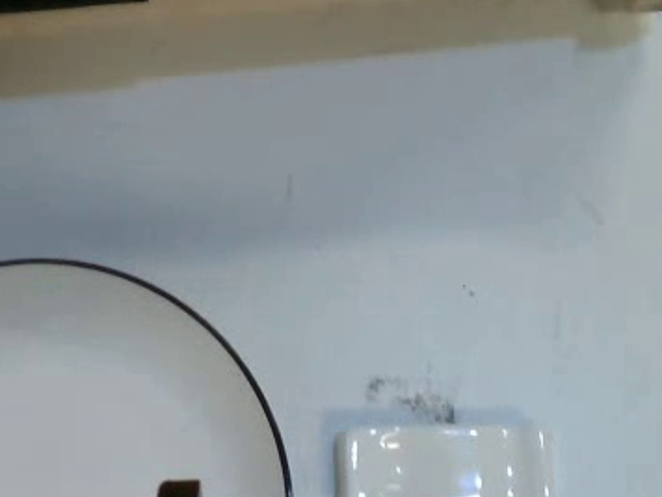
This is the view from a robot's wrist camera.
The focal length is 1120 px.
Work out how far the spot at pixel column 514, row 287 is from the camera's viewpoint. Seen from the camera, the spot at pixel column 514, row 287 lies at a depth of 43.6 cm.
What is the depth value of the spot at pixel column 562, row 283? The distance from the camera to the spot at pixel column 562, row 283 is 43.7 cm.
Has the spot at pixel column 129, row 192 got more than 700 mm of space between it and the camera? No.
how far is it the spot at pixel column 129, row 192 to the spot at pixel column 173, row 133 The estimated distance from the spot at pixel column 173, row 133 to the spot at pixel column 129, row 192 is 3.1 cm.
